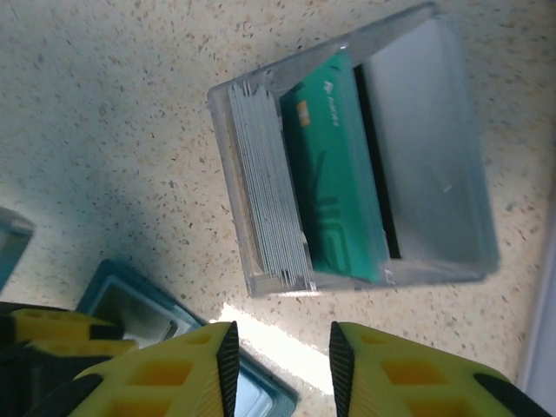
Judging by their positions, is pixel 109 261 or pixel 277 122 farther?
pixel 109 261

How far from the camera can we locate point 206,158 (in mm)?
214

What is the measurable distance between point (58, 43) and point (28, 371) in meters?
0.21

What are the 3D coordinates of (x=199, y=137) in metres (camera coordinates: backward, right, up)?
(-0.214, -0.050, 0.047)

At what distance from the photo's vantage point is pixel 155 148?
0.730 feet

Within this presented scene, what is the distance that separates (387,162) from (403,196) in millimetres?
16

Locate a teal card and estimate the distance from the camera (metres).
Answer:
[334,174], 0.143 metres

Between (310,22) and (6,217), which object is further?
(310,22)

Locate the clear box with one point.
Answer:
[430,147]

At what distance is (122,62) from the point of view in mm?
224

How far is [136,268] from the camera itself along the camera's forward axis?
0.765 feet

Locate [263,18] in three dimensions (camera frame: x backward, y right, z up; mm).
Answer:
(-198, -9, 113)

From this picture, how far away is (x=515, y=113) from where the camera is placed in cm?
17.0

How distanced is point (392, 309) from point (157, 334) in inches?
5.88

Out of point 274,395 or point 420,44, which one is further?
point 274,395

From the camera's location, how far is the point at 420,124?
4.87 inches

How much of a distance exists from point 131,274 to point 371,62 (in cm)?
19.9

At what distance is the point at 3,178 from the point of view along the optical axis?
10.13 inches

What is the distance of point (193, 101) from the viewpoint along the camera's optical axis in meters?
0.21
